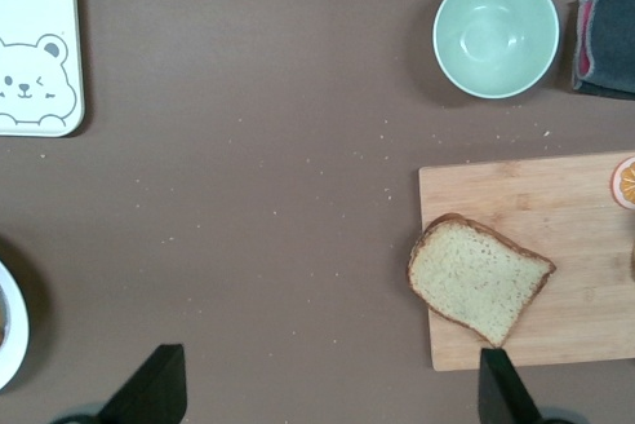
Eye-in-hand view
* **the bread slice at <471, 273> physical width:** 14.0 cm.
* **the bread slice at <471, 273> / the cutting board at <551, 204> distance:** 11.4 cm.
